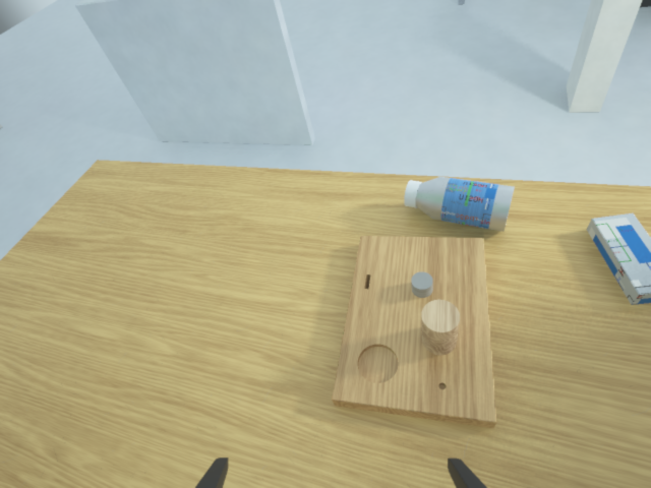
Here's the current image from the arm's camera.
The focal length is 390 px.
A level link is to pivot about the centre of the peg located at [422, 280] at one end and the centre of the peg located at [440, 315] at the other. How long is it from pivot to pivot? about 0.054 m
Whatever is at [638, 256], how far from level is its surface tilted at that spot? about 0°
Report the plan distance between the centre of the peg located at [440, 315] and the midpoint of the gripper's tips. about 0.141 m
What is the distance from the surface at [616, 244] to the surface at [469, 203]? about 0.137 m
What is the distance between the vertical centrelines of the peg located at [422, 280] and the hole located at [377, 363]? about 0.086 m
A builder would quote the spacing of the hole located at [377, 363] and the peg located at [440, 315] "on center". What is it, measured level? about 0.058 m
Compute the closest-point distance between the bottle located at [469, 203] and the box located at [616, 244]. about 0.075 m
